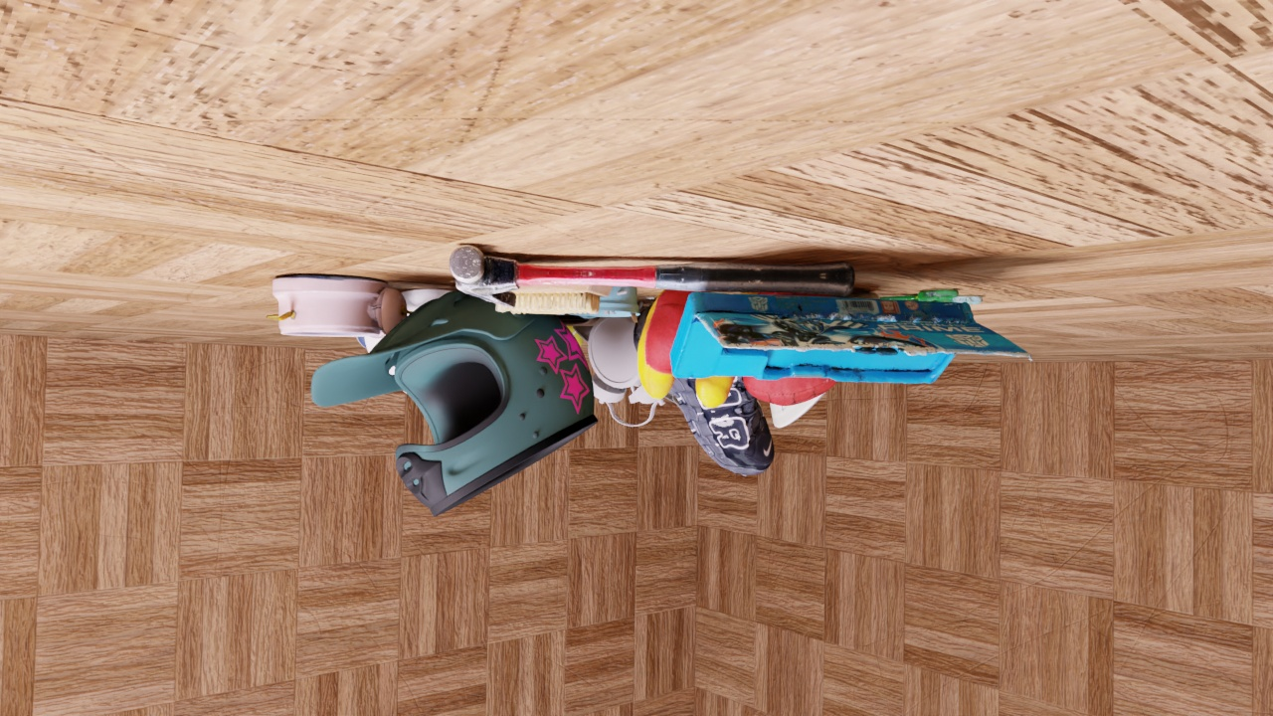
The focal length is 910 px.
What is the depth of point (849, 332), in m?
0.701
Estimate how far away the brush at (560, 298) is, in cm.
87.5
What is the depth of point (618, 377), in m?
1.272
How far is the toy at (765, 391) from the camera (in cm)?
88.8
